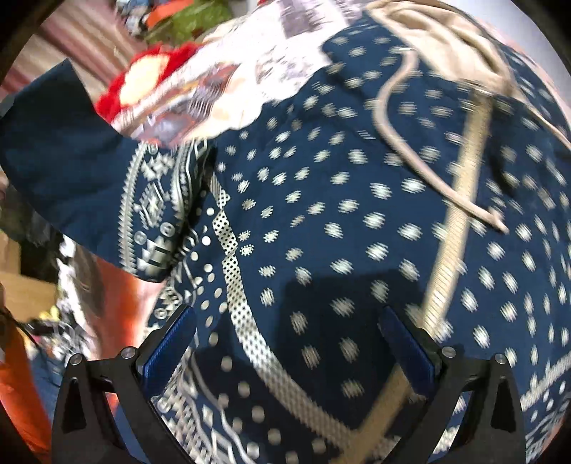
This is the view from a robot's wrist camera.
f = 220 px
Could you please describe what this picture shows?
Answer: A close view from a gripper with black and blue fingers shows a navy garment with a white pattern and beige trim, with other colourful fabrics behind it.
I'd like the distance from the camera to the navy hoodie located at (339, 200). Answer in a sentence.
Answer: The navy hoodie located at (339, 200) sits about 5.3in away.
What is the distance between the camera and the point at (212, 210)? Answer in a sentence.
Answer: The camera is 7.0in from the point at (212, 210).
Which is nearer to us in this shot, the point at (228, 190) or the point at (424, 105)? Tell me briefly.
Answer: the point at (424, 105)
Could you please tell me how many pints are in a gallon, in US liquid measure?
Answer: 8 pints
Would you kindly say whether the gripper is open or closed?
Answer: Open
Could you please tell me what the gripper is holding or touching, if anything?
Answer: Possibly the dark patterned fabric
